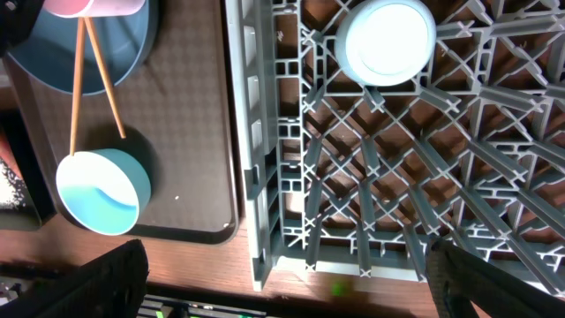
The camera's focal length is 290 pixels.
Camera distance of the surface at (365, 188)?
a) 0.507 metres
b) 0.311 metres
b

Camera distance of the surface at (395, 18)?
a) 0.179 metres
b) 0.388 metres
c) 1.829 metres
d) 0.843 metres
a

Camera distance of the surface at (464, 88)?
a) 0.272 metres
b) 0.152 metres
a

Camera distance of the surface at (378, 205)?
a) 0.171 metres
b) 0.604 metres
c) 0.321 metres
c

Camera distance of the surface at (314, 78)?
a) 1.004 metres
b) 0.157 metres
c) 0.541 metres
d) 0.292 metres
d

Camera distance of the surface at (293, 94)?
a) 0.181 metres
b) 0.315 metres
b

